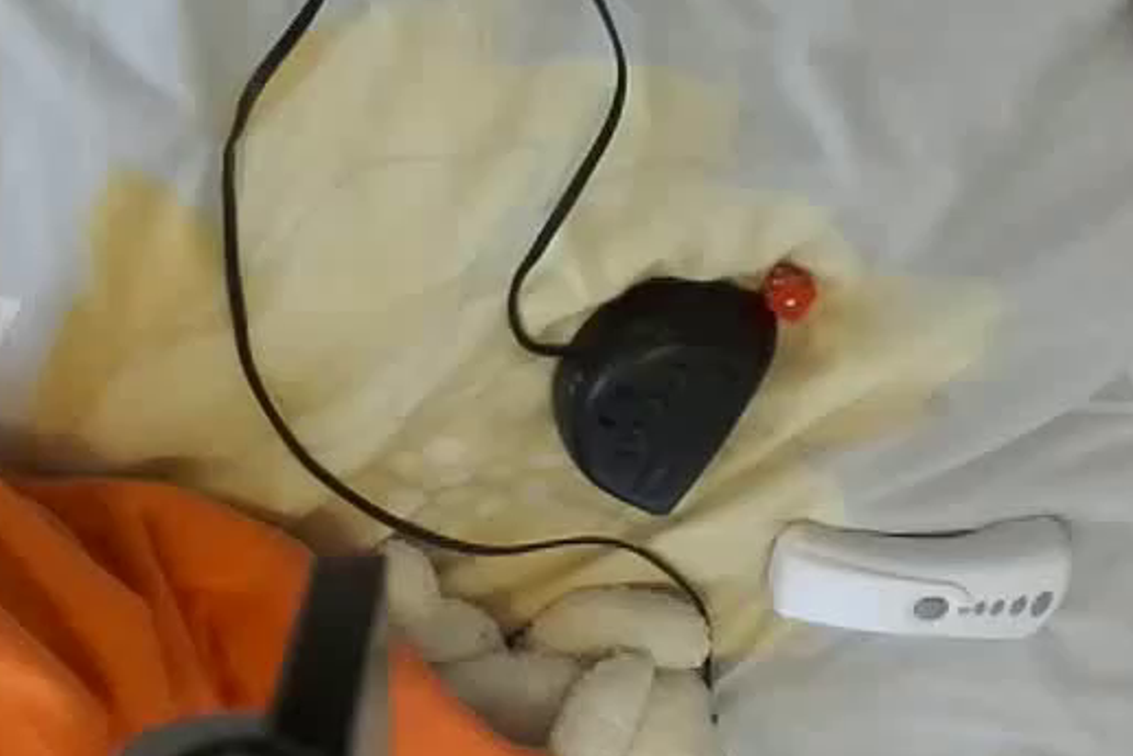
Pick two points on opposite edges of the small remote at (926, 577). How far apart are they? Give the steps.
Physical span ≈ 13.4 cm
Edges: (768, 577), (1070, 577)
Span in the image = 1070 - 768 = 302 px
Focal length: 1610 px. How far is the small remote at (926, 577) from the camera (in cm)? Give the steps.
Depth = focal length * physical span / span in the image = 1610 * 13.4 / 302 = 71.4 cm
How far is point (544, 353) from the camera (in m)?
0.634
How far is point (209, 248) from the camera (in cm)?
59.6
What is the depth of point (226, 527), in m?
0.653
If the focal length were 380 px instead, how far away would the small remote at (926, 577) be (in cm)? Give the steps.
Depth = focal length * physical span / span in the image = 380 * 13.4 / 302 = 16.9 cm
